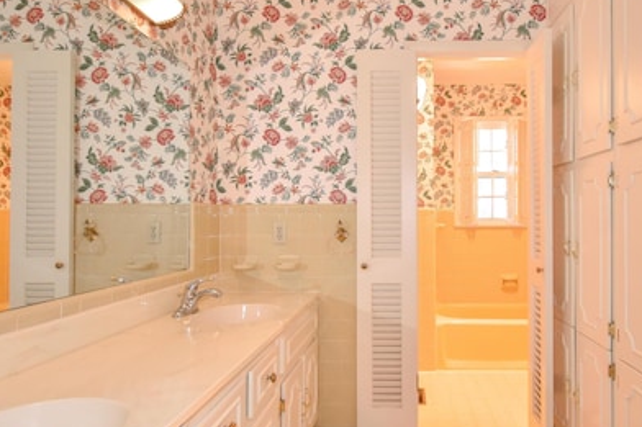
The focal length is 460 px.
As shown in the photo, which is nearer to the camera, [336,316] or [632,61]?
[632,61]

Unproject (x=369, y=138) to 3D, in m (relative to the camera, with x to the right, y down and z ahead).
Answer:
(0.27, -0.40, 2.43)

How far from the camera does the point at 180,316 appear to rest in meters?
1.89

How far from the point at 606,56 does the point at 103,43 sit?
1.79 meters

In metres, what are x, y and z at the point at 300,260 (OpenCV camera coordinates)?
(-0.10, 0.26, 2.50)

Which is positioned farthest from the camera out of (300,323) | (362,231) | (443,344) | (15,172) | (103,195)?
(443,344)

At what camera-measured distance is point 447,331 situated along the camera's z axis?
3.78m

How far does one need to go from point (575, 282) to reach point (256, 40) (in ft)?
6.65

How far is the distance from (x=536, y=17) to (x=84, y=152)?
87.0 inches

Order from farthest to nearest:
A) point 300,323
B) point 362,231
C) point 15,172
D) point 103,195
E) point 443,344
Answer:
point 443,344 → point 362,231 → point 300,323 → point 103,195 → point 15,172

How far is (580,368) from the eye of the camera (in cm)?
185

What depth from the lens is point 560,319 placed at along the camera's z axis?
6.78ft

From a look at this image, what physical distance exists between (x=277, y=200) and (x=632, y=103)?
171 cm

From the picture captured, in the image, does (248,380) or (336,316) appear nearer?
(248,380)

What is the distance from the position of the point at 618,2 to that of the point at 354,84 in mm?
1292

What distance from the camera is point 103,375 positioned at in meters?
1.17

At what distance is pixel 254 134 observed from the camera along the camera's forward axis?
8.40 feet

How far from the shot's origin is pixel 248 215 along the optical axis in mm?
2567

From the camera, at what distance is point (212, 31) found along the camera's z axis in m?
2.58

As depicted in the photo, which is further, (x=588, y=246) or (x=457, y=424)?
(x=457, y=424)

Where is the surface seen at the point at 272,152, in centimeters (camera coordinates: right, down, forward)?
(-25, -33, 255)

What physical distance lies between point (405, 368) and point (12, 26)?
2.10m

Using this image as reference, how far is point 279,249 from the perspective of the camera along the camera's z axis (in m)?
2.54
